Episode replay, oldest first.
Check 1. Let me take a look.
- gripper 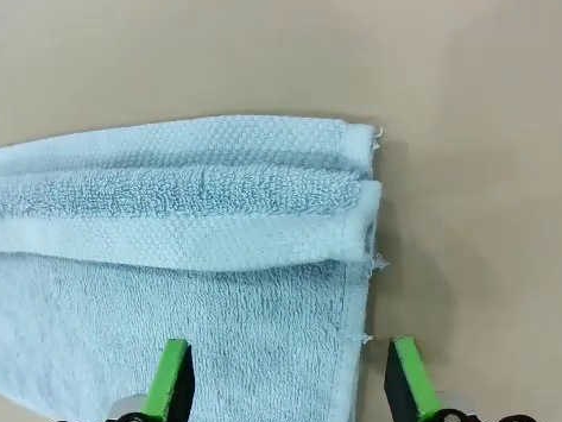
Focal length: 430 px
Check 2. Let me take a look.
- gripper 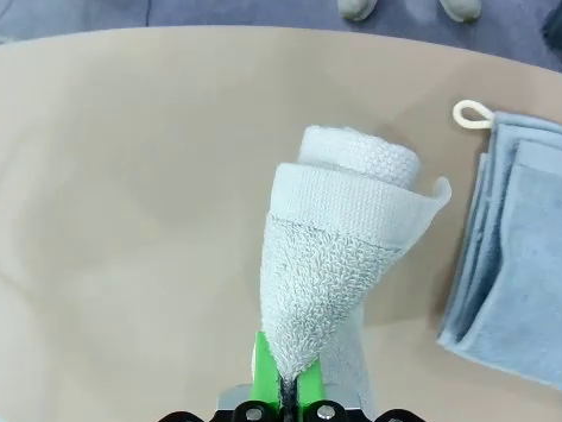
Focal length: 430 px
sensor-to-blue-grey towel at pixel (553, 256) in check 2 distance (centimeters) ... 26
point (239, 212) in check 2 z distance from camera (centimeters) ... 38
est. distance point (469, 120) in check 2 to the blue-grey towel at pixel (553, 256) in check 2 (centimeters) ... 12
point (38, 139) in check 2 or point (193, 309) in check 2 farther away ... point (38, 139) in check 2
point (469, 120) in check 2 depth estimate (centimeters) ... 31
